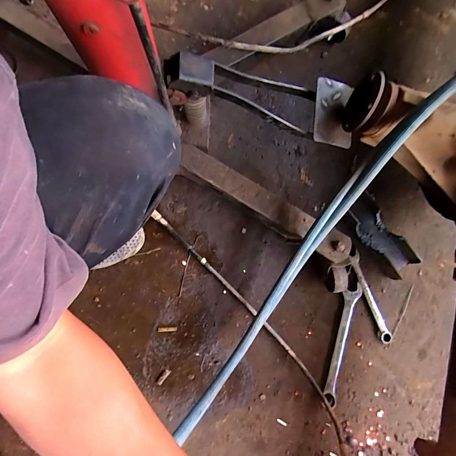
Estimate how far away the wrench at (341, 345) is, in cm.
61.3
